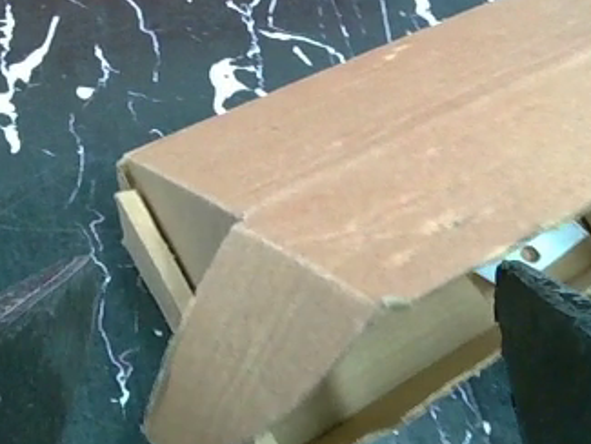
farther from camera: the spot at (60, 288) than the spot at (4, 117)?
No.
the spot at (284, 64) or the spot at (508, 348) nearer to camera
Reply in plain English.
Of the spot at (284, 64) and the spot at (508, 348), nearest the camera position is the spot at (508, 348).
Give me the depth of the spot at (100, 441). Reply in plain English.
The photo places the spot at (100, 441) at a depth of 22.6 cm.
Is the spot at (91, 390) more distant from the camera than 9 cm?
Yes.
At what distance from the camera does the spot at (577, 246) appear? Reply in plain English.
The camera is separated from the spot at (577, 246) by 27.2 cm.
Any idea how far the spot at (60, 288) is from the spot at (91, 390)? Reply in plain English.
The straight-line distance between the spot at (60, 288) and the spot at (91, 390) is 11.2 cm.
